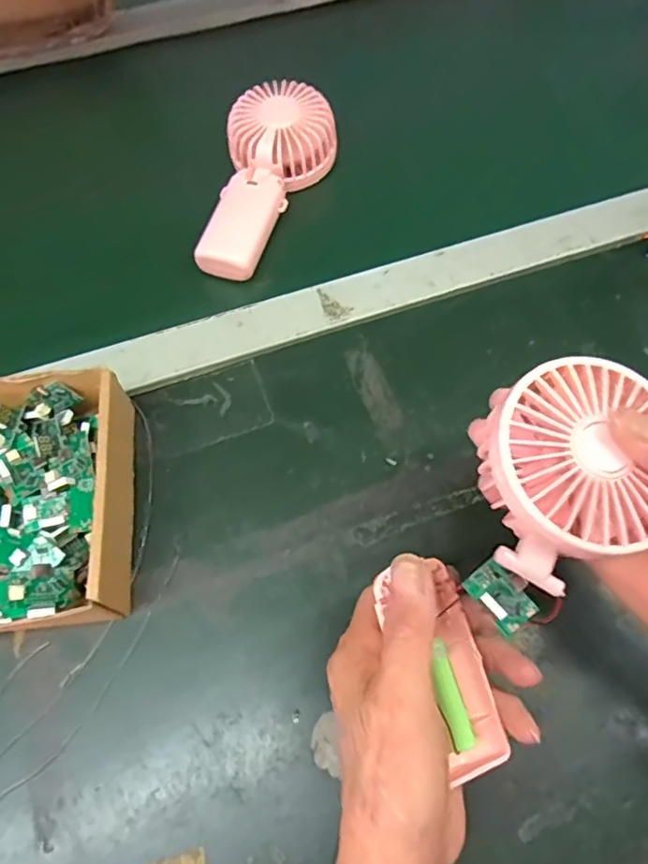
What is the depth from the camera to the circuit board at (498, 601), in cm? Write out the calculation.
Edges: (477, 568), (527, 624)
Real size across the line of sight ≈ 3.5 cm
Size in pixels = √((527 - 477)² + (624 - 568)²) = 75 px
Focal length ≈ 580 px
Distance = focal length · real size / size in pixels = 580 · 3.5 / 75 = 27.1 cm
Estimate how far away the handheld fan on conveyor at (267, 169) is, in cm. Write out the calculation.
Edges: (295, 81), (244, 281)
Real size across the line of sight ≈ 16.3 cm
Size in pixels = √((295 - 244)² + (281 - 81)²) = 206 px
Distance = focal length · real size / size in pixels = 580 · 16.3 / 206 = 45.9 cm
